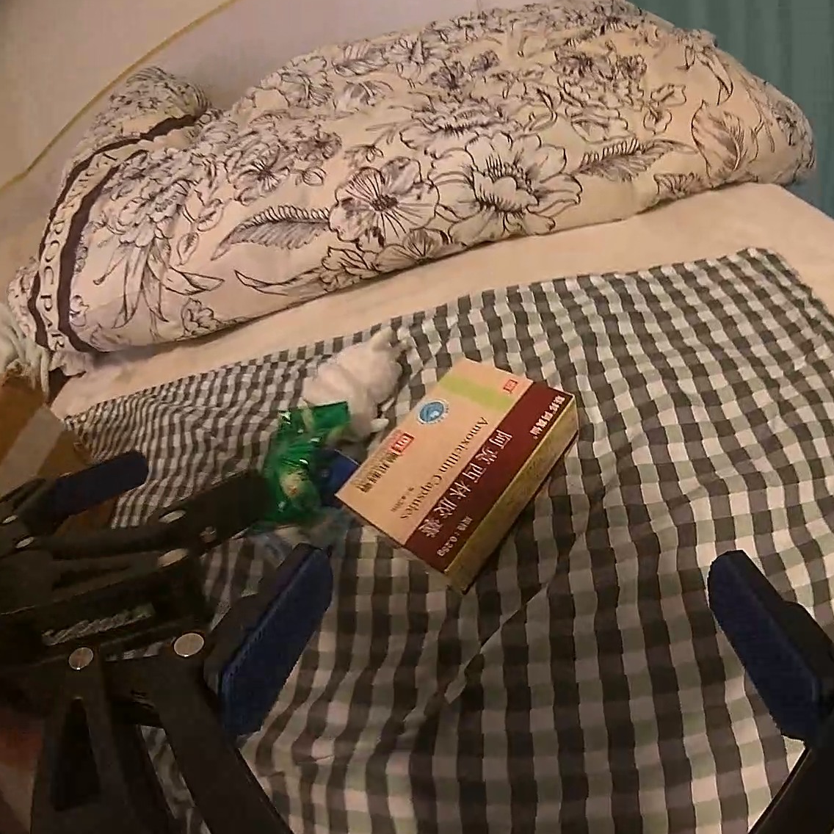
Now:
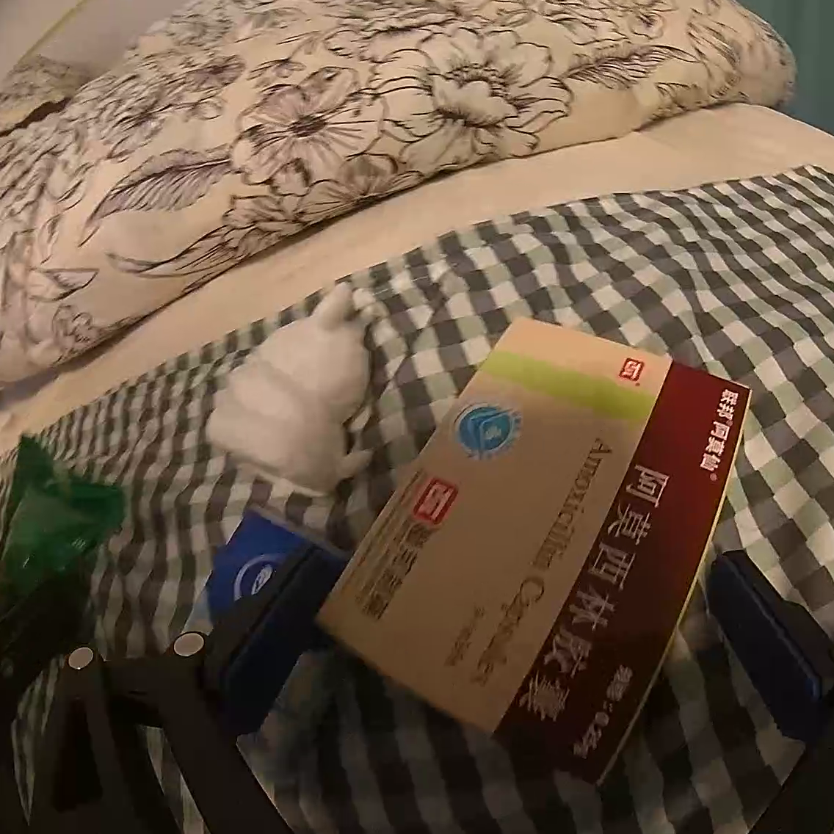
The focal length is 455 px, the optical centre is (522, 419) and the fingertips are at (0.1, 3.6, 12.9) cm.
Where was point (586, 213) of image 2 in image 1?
[552, 289]
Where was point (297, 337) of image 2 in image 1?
[357, 353]
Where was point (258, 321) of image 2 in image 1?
[339, 337]
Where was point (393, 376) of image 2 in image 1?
[409, 381]
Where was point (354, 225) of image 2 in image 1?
[413, 278]
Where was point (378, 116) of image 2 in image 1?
[433, 201]
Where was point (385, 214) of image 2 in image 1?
[435, 273]
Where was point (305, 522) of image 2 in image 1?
[345, 455]
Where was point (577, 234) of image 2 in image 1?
[539, 305]
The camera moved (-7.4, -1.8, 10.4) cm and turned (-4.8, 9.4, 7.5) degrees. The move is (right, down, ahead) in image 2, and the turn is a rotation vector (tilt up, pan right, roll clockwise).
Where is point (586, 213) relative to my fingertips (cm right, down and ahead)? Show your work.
Same point in image 1: (552, 289)
Lens distortion: significant, but it mostly cancels in the depth
With the camera's turn undone = (552, 289) rotated by (4.8, -9.4, -7.5) degrees = (457, 248)
Parallax in x = 457 - 586 = -129 px
Pixels from centre = 457 - 522 = -65 px
Depth = (focal length * move right - pixels from centre * move ahead) / parallax = (455 * (-7.4) - (-65) * 10.4) / (-129) = (-3367 - (-676)) / (-129) = -2691 / (-129) = 20.9 cm
Right of the camera ~ 3.2 cm
Down from the camera ~ -10.3 cm
From the fingertips = (right, down, depth) - fingertips = (3.2, -10.3, 20.9) - (0.1, 3.6, 12.9) = (3.1, -13.9, 8.0) cm
Is that point where the fingertips would close? no
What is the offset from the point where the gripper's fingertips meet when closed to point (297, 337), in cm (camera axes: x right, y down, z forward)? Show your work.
Same point in image 1: (357, 353)
Lens distortion: too large to triangulate
Depth ~ 13.5 cm
Right of the camera ~ -7.4 cm
Down from the camera ~ -2.7 cm
From the fingertips = (right, down, depth) - fingertips = (-7.4, -2.7, 13.5) - (0.1, 3.6, 12.9) = (-7.5, -6.3, 0.6) cm
Is that point where the fingertips would close? no
